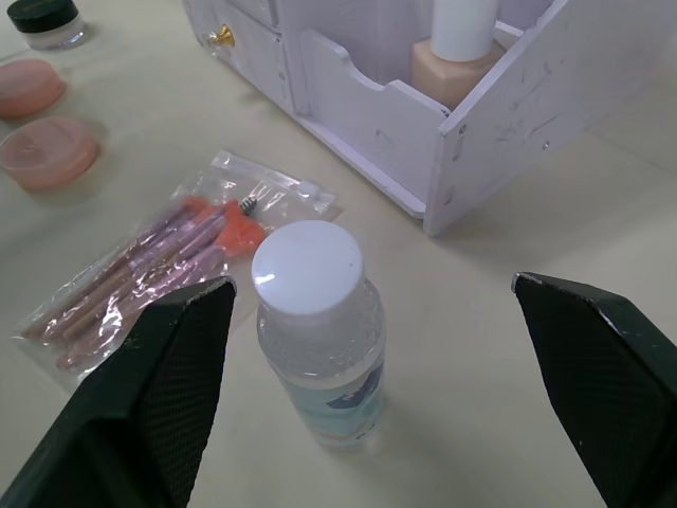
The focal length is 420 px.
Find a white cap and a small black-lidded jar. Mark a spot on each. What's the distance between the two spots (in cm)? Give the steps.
White cap: pixel (308, 265), depth: about 8.0 cm
Small black-lidded jar: pixel (43, 22), depth: about 34.6 cm
Difference in the image plane: about 31.5 cm
Depth difference = 34.6 - 8.0 = 26.6 cm
Total distance = sqrt(difference in the image plane^2 + depth difference^2) = sqrt(31.5^2 + 26.6^2) = 41.2 cm
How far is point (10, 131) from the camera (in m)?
0.287
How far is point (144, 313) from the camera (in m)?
0.072
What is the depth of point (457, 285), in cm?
18.9
